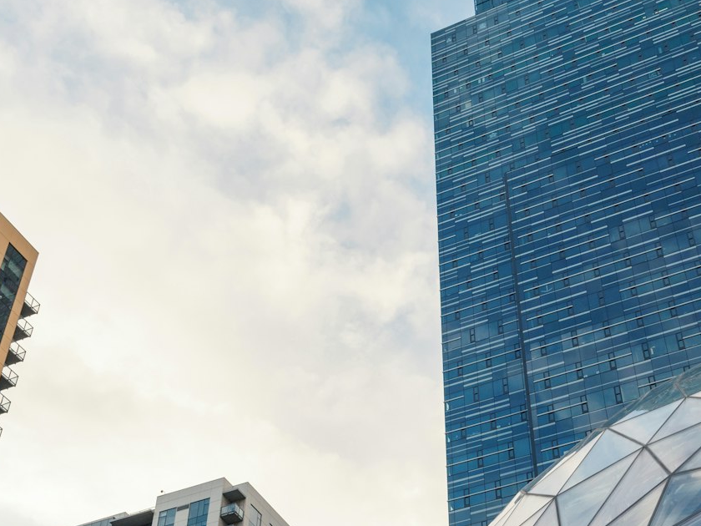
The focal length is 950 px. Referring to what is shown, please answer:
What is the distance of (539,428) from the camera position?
74.1 meters

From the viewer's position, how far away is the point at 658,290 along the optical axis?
75681 millimetres

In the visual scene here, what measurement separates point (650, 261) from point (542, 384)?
13.6 m

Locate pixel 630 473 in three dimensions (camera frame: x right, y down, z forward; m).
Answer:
(4.15, 3.12, 13.58)

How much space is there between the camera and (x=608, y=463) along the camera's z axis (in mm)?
14505

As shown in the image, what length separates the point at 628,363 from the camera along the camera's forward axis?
2879 inches

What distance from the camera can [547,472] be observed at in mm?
17363

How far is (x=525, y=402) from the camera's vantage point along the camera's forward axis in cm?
7657

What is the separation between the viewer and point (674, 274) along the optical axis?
2986 inches

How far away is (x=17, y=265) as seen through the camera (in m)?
67.1

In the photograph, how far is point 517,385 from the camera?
7812cm

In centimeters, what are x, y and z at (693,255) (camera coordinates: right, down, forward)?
(2782, -47, 7602)

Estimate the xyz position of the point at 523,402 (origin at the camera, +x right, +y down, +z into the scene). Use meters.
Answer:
(14.32, 11.57, 76.64)
